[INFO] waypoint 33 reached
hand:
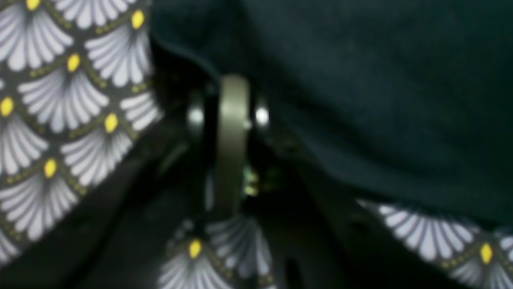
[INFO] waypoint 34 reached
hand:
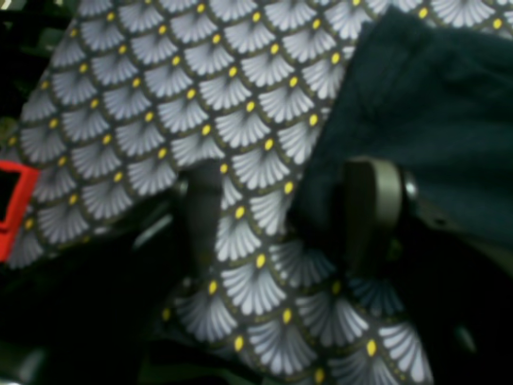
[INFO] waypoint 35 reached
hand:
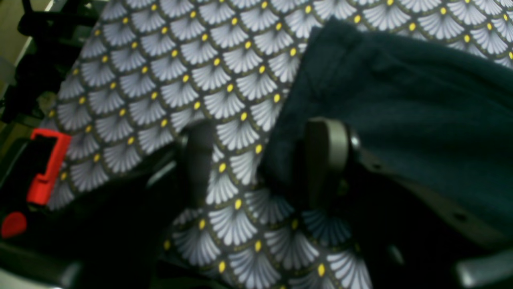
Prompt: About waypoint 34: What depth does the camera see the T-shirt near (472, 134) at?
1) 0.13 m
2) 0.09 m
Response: 1

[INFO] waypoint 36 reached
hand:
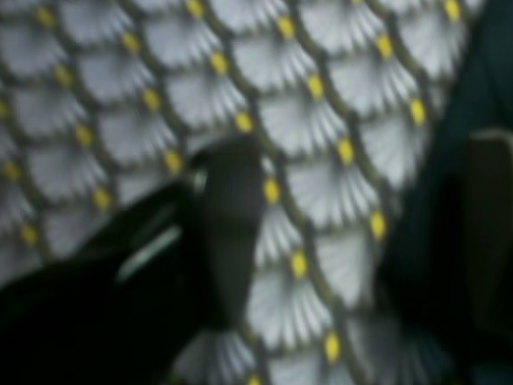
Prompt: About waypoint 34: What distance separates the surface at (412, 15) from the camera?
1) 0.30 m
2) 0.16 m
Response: 2

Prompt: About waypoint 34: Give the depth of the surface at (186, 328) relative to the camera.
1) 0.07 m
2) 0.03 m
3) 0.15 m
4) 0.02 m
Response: 3

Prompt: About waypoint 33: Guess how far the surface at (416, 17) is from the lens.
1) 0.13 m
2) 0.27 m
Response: 1

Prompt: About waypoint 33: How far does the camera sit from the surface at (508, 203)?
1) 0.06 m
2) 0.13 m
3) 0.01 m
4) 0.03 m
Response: 2

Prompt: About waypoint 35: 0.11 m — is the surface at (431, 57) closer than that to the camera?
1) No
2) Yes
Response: 1

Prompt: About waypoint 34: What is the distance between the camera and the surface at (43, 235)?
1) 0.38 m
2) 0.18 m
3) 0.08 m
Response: 2

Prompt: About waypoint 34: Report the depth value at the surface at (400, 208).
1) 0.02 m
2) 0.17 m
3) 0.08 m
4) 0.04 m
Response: 3

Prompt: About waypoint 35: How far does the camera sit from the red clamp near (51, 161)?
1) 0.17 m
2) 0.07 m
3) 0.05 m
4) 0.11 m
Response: 1

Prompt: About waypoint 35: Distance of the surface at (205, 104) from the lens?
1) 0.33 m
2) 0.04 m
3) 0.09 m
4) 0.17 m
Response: 4

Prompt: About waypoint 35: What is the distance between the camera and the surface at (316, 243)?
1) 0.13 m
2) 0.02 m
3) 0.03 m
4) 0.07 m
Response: 1

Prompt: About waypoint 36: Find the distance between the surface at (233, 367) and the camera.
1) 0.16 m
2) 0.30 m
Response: 1

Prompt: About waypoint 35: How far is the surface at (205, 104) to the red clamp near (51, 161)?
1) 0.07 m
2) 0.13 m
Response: 2

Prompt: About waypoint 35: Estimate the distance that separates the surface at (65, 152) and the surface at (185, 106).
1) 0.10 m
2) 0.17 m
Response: 1

